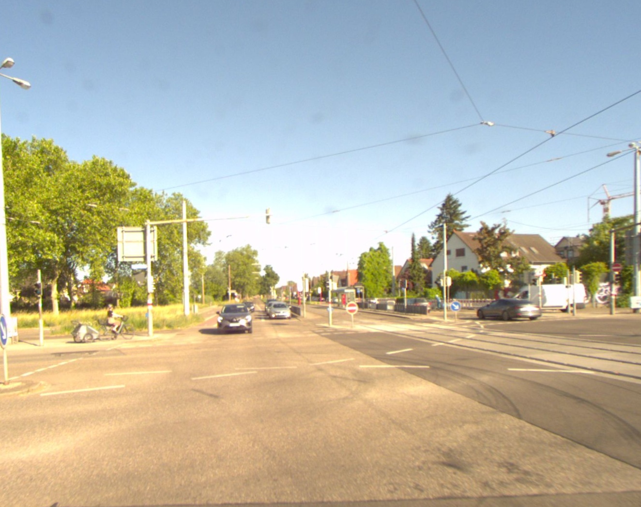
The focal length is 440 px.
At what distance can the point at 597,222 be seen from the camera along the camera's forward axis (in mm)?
70490

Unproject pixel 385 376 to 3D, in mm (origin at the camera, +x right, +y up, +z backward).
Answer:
(1311, -2689, -9811)

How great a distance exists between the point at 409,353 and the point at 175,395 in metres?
8.27

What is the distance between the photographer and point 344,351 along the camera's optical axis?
571 inches

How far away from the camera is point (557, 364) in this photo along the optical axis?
11.6 meters

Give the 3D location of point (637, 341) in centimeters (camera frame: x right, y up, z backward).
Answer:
(1033, -311, -1704)

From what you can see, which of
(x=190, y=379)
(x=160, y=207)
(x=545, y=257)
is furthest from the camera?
(x=545, y=257)

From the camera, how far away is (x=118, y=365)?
11.4 m

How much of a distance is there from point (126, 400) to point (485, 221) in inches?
2218

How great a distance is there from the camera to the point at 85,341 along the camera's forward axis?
56.9 ft

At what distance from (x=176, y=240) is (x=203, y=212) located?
729cm

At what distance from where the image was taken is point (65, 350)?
15.8m

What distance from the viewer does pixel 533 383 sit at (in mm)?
9207

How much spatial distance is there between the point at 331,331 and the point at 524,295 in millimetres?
26107

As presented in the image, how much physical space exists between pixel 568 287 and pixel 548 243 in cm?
4452

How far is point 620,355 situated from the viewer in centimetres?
1357

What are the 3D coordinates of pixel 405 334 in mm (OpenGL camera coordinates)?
(3622, -3754, -20943)

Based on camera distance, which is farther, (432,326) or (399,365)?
(432,326)

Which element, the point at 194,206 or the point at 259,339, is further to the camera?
the point at 194,206

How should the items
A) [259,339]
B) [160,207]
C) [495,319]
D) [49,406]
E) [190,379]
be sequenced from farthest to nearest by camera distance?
1. [160,207]
2. [495,319]
3. [259,339]
4. [190,379]
5. [49,406]

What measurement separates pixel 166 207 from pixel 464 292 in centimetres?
4121

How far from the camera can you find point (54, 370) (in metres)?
10.3

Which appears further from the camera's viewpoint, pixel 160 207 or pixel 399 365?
pixel 160 207
